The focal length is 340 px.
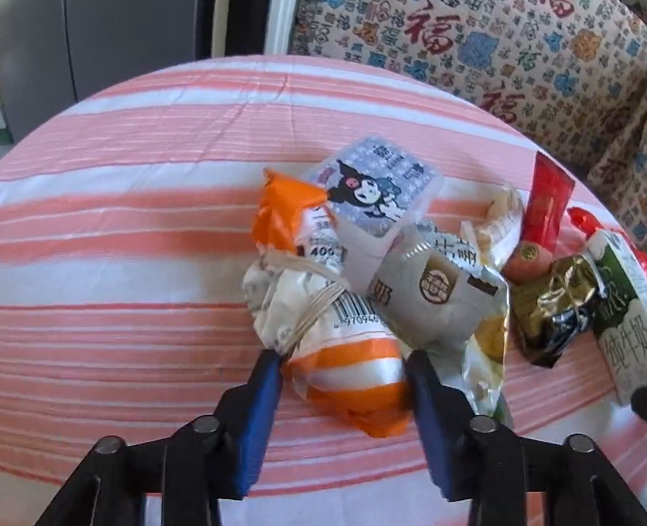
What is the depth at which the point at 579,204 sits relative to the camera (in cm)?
29.1

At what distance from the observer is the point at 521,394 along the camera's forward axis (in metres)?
0.146

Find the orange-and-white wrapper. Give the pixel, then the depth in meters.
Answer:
[345, 381], 0.102 meters

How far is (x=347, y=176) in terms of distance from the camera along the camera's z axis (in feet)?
0.560

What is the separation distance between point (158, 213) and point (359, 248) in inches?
4.56

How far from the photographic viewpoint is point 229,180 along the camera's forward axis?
8.05 inches

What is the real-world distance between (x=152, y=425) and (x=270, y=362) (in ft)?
0.196

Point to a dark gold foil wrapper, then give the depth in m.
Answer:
[556, 315], 0.150 m

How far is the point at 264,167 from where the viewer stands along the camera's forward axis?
0.713 feet

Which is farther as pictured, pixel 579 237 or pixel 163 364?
pixel 579 237

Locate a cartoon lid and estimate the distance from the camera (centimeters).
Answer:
(373, 188), 16.9 centimeters

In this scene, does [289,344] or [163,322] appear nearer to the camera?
[289,344]

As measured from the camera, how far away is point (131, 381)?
0.398 feet

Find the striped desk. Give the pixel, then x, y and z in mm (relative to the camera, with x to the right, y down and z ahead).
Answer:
[96,249], at (-123, -8, 156)

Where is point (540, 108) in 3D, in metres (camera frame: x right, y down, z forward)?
(0.571, -0.420, 0.710)

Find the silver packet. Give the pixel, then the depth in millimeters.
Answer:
[449, 305], 127 millimeters

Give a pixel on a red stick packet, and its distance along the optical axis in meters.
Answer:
[547, 215], 0.194 meters

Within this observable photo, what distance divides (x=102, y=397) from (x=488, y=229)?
0.217 meters

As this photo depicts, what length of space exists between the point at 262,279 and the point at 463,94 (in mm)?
831

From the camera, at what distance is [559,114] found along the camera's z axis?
708 millimetres

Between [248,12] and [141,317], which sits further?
[248,12]

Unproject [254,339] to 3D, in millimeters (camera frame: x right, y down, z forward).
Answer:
(-30, 33, 144)

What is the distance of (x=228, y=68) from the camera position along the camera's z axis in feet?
0.999
